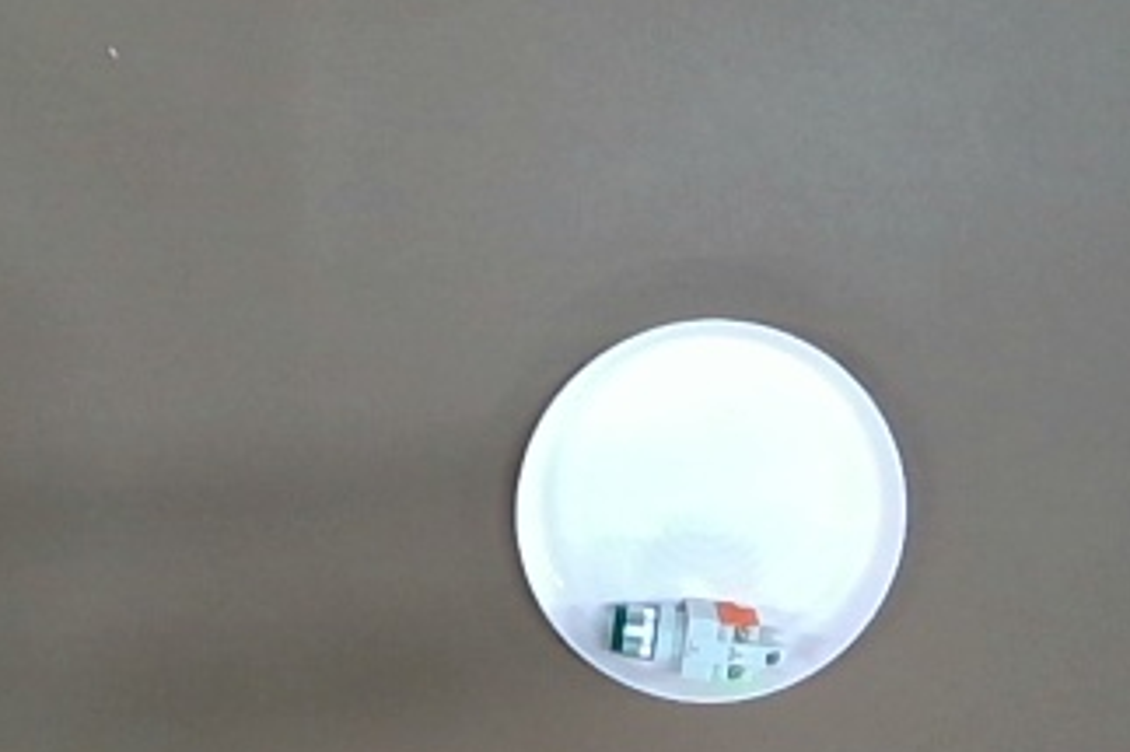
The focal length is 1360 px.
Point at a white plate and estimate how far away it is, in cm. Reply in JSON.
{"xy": [715, 463], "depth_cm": 65.6}
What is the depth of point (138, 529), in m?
0.672
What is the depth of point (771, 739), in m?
0.678
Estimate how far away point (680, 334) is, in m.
0.640
